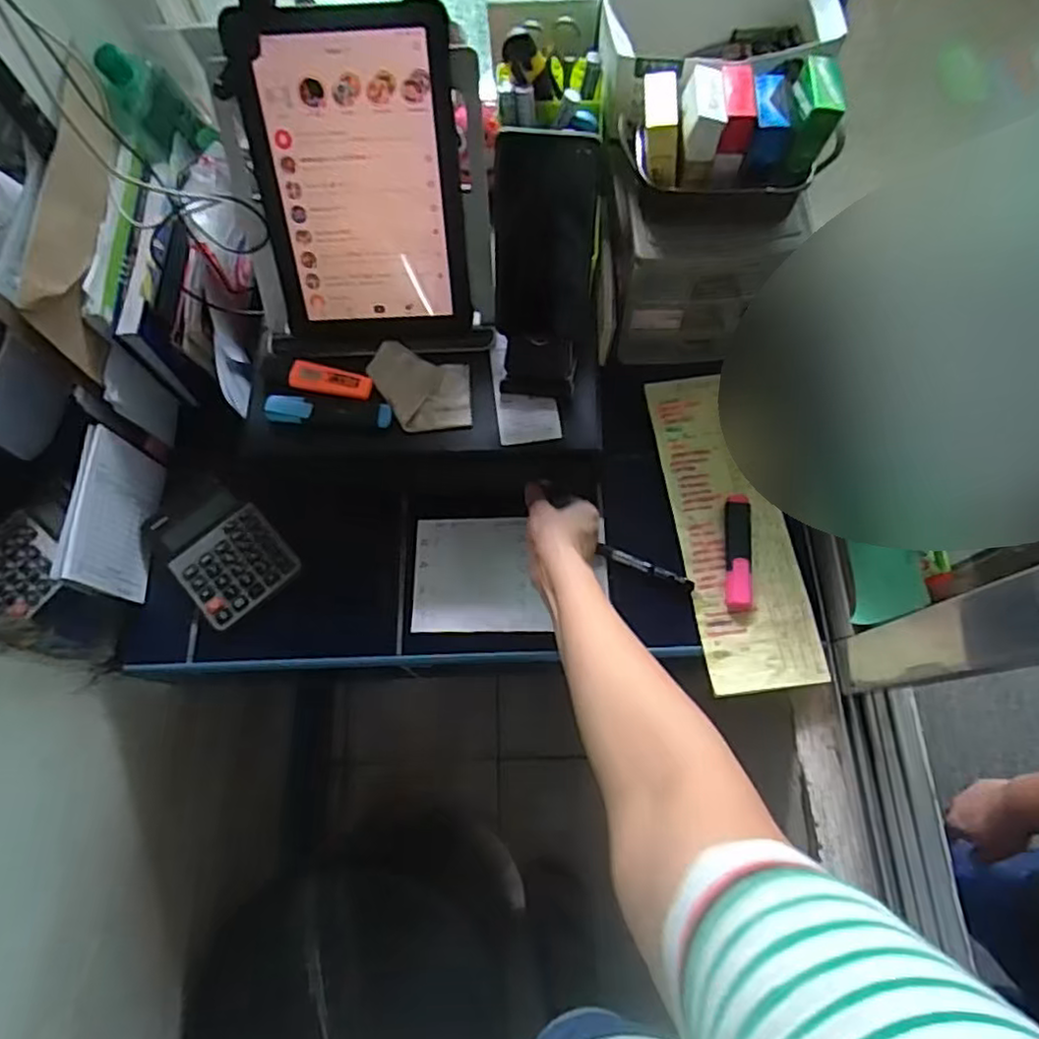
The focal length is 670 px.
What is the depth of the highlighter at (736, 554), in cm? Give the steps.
Edges: (736, 495), (739, 614)
Real size parallel to the image plane ≈ 11.8 cm
Apparent size = √((739 - 736)² + (614 - 495)²) = 119 px
Depth = focal length · real size / apparent size = 670 · 11.8 / 119 = 66.4 cm
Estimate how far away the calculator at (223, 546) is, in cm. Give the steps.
Edges: (176, 489), (265, 601)
Real size parallel to the image plane ≈ 14.4 cm
Apparent size = √((265 - 176)² + (601 - 489)²) = 143 px
Depth = focal length · real size / apparent size = 670 · 14.4 / 143 = 67.5 cm
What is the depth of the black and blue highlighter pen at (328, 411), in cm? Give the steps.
Edges: (263, 407), (393, 417)
Real size parallel to the image plane ≈ 12.0 cm
Apparent size = √((393 - 263)² + (417 - 407)²) = 130 px
Depth = focal length · real size / apparent size = 670 · 12.0 / 130 = 61.8 cm
